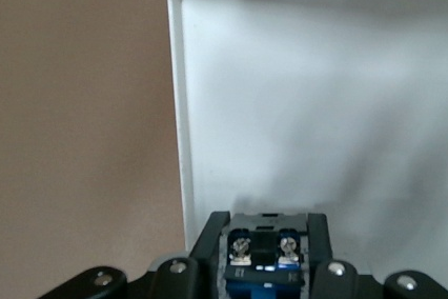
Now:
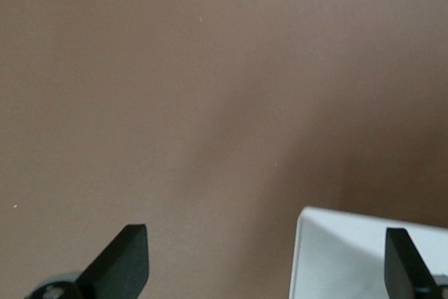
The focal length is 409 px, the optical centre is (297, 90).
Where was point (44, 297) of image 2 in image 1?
on the gripper
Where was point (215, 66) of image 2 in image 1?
out of view
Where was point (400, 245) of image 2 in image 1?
on the gripper
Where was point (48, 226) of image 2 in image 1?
out of view
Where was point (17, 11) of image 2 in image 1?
out of view
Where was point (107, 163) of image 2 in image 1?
out of view
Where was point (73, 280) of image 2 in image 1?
on the gripper
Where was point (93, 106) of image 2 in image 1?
out of view
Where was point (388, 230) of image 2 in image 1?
on the gripper
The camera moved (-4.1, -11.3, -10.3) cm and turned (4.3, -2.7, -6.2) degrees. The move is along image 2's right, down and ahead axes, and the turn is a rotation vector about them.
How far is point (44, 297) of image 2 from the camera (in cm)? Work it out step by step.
In image 1: it moves with the camera, so can't triangulate
Depth ≈ 10.3 cm
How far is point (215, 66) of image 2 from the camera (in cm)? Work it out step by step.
In image 1: out of view, so can't triangulate
Depth ≈ 41.5 cm
